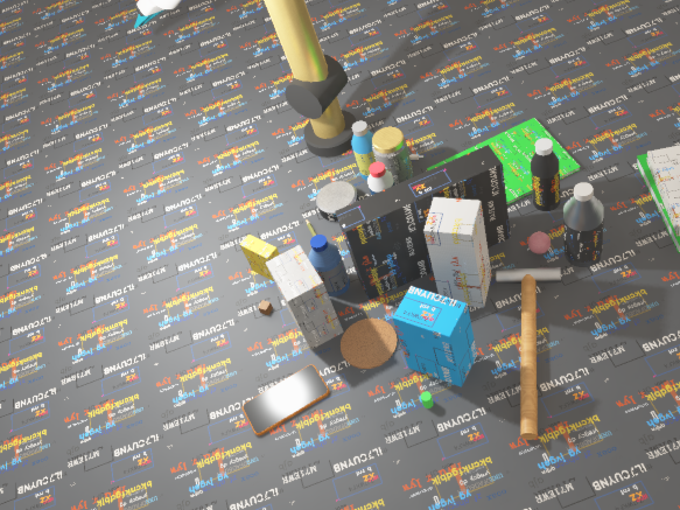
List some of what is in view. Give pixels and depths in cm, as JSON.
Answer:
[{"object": "box", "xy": [435, 335], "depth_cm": 127.0}, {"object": "can", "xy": [335, 198], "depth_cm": 165.1}, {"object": "bottle", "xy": [329, 265], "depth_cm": 147.5}]

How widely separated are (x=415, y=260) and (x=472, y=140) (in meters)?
0.36

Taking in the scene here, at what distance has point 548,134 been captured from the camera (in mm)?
1661

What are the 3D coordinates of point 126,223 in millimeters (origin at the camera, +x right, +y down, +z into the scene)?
(-463, -68, 1797)

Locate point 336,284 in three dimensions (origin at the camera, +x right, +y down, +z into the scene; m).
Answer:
(-0.006, 0.054, 1.518)

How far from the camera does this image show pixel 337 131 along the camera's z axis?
175.6 centimetres

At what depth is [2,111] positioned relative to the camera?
2165 mm

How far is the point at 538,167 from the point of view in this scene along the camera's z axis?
1.47m

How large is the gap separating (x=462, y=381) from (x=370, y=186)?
0.44m

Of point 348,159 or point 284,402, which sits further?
point 348,159

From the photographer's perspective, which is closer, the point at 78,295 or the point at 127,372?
the point at 127,372

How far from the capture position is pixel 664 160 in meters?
1.50

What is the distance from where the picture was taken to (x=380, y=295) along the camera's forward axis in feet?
5.00

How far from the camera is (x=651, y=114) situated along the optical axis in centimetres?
164.3

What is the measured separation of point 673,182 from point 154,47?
136.6 cm

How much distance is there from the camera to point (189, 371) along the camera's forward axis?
1516mm

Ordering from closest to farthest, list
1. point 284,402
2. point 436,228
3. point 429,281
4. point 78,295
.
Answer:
point 436,228 → point 284,402 → point 429,281 → point 78,295

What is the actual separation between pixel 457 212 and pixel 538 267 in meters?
0.24
